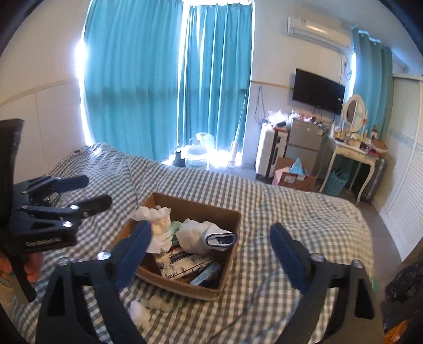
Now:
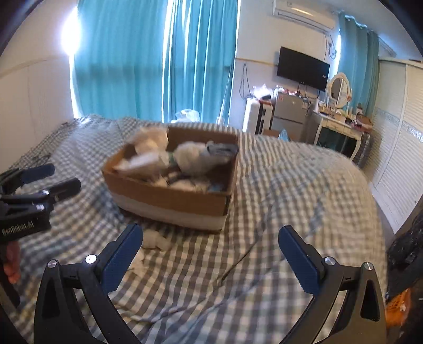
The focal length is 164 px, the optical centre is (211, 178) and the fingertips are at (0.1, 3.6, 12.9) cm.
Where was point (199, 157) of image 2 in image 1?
[199, 241]
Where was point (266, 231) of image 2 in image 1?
[252, 309]
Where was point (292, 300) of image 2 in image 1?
out of view
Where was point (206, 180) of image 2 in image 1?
[207, 256]
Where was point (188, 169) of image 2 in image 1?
[189, 250]
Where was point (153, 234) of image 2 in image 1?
[158, 300]
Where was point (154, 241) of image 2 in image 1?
[158, 305]
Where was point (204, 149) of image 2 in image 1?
[204, 234]
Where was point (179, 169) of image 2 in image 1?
[181, 248]
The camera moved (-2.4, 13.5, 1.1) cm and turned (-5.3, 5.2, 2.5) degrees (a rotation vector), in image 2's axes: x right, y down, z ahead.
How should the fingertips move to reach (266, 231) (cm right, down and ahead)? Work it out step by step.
Same point in image 1: (252, 309)
Lens distortion: too large to triangulate
Depth by eye ≈ 24.8 cm
Right of the camera ≈ 9.0 cm
Down from the camera ≈ 8.9 cm
From the fingertips = (right, down, depth) − fingertips = (9.0, 8.9, 24.8) − (0.1, 3.6, 12.9) = (8.9, 5.3, 11.9) cm
Between the fingers? no
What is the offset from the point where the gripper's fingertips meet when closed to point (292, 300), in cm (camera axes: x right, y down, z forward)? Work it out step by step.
Same point in image 1: out of view, so can't triangulate
Depth by eye ≈ 12.3 cm
Right of the camera ≈ 8.7 cm
Down from the camera ≈ 13.2 cm
From the fingertips = (right, down, depth) − fingertips = (8.7, 13.2, 12.3) − (0.1, 3.6, 12.9) = (8.6, 9.6, -0.6) cm
Between the fingers? no
